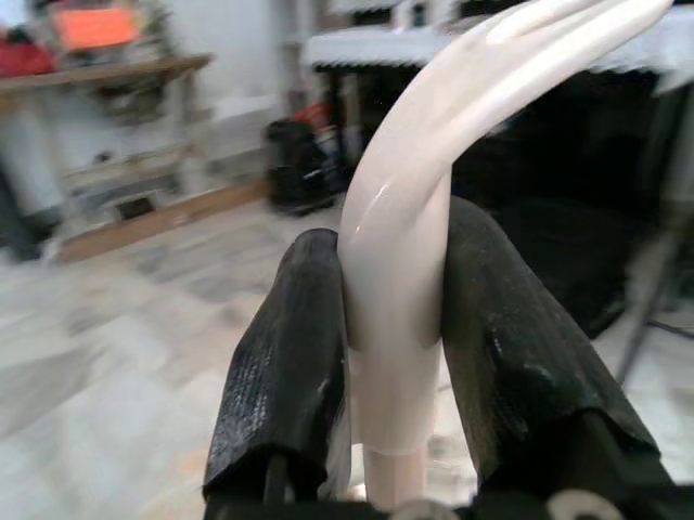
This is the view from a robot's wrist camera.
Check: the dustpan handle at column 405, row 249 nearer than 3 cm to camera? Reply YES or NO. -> NO
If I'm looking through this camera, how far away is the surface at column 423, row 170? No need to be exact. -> 7 cm
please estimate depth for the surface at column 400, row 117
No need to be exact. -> 7 cm
